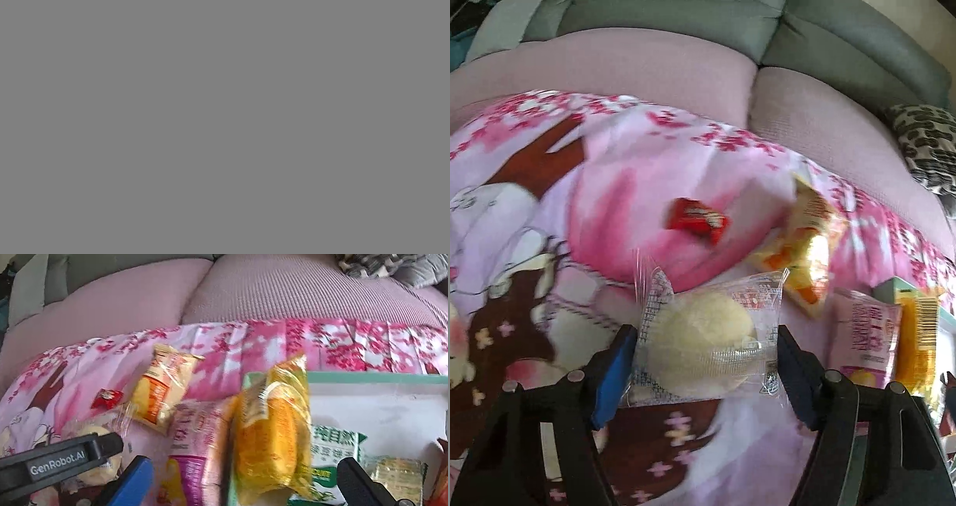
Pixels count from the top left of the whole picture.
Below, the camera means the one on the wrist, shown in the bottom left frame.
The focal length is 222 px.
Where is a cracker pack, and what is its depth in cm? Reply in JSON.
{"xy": [397, 477], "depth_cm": 12.7}
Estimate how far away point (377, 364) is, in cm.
23.7
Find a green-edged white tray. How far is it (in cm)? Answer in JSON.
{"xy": [382, 377], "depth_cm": 19.6}
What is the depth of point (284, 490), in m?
0.156
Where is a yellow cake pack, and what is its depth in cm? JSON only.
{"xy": [274, 437], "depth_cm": 13.3}
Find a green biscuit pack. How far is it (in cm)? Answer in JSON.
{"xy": [331, 452], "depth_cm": 14.7}
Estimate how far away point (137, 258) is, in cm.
71.2
